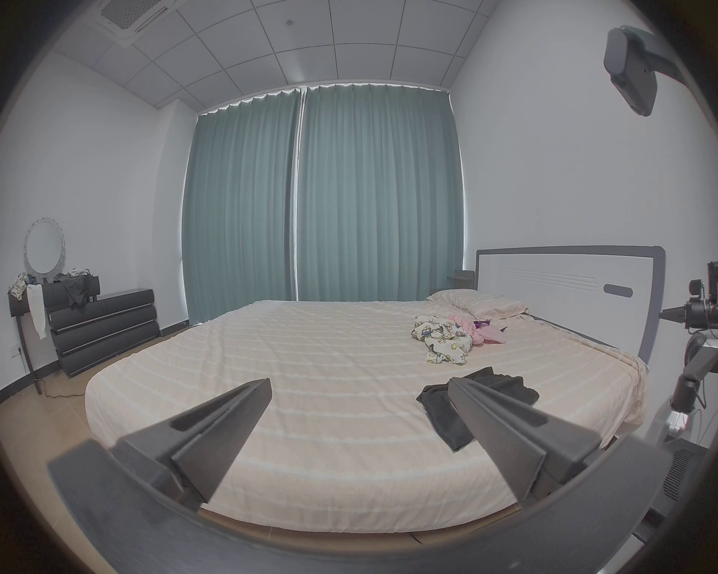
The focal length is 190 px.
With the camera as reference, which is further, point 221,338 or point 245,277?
point 245,277

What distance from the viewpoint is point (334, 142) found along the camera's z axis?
5.775 ft

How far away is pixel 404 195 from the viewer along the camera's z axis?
1845 mm

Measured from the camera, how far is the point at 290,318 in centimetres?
113.1

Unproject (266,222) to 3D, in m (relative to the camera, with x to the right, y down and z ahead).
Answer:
(-0.968, -0.682, 1.866)

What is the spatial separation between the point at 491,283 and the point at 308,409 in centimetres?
158.5

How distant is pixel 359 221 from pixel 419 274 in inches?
32.45

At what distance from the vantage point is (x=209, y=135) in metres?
1.677

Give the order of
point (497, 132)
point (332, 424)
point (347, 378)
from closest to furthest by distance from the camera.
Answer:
point (332, 424), point (347, 378), point (497, 132)

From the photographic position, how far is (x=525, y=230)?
1.017 m

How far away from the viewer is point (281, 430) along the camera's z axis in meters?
0.334

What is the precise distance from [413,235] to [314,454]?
193.3cm

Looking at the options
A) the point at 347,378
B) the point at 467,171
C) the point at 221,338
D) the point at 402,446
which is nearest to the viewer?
the point at 402,446

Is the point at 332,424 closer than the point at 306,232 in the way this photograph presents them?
Yes

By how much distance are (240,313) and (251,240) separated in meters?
1.015

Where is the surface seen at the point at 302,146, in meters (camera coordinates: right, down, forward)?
(-0.604, -1.516, 1.757)

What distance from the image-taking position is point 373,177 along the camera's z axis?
1818mm

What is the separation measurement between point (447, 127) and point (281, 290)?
262.6cm

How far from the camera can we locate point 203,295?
196.2 centimetres

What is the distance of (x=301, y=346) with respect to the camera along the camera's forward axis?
2.480 ft

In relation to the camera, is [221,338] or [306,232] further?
[306,232]

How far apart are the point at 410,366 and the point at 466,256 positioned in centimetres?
167.1

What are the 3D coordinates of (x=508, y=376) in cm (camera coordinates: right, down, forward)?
(44.9, 26.7, 46.1)
